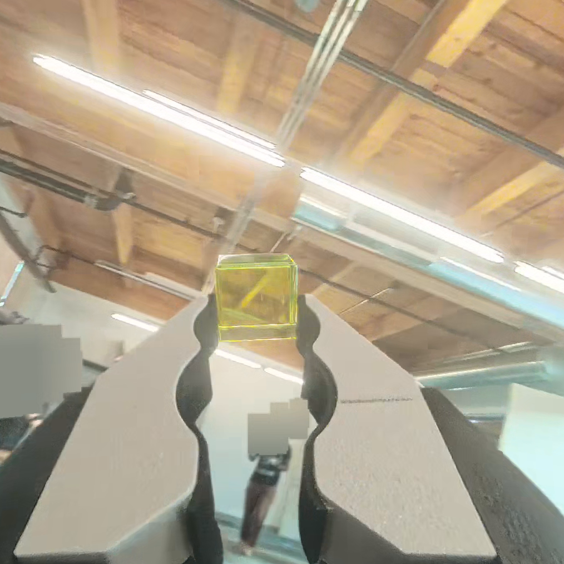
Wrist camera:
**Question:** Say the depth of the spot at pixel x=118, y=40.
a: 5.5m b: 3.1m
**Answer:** b

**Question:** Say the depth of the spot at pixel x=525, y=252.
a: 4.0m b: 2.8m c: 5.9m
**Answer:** a

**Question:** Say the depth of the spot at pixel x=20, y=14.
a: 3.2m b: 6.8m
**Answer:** a

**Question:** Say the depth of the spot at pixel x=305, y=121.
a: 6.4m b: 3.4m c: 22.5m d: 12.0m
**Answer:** b

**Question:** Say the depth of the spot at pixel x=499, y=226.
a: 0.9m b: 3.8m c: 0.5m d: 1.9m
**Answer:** b

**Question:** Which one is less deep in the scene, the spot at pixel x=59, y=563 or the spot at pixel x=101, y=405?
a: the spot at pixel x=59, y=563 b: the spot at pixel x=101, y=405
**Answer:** a

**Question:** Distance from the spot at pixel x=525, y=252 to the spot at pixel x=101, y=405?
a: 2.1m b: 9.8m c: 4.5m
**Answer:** c

